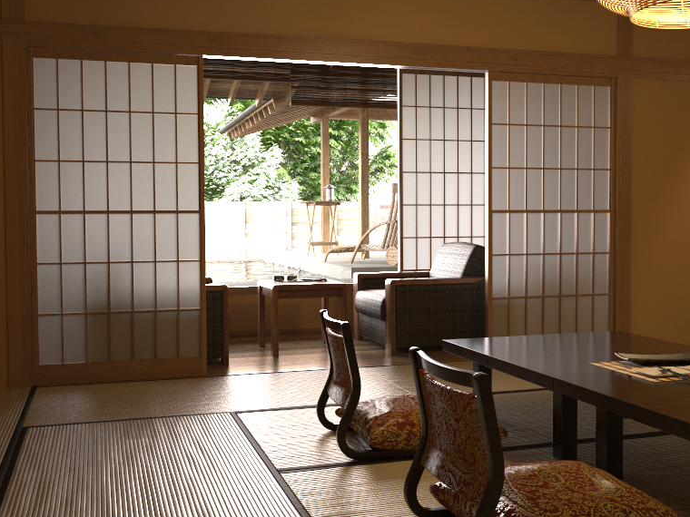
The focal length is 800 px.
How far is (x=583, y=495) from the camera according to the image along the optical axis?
7.44 feet

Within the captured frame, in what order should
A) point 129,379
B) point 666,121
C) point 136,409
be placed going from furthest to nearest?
1. point 666,121
2. point 129,379
3. point 136,409

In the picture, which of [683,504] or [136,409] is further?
[136,409]

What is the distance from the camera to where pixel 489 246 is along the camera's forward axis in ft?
17.8

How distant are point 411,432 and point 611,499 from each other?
1.03 m

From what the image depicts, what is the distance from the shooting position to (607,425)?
9.35ft

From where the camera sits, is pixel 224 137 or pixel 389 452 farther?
pixel 224 137

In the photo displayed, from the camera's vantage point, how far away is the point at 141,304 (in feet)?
24.5

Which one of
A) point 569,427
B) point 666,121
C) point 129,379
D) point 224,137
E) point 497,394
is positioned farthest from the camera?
point 224,137

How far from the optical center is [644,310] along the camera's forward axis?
580 cm

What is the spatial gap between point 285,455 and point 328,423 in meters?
0.40

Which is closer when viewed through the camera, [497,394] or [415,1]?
[497,394]

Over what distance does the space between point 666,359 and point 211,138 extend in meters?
14.9

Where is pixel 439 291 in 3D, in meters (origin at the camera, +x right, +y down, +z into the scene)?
(0.67, 0.23, 5.71)

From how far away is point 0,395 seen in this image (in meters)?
4.37

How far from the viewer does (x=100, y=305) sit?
7918 mm

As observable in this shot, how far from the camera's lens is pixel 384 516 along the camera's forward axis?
2.56m

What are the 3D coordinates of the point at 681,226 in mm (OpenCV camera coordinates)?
(2448, -235, 5864)

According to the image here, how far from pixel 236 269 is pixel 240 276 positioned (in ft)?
4.11

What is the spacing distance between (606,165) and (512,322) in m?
2.03

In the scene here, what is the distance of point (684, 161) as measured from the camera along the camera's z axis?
230 inches

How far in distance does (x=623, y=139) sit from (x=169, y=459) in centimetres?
399

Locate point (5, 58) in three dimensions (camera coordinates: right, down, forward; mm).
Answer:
(-1894, -1118, 4481)
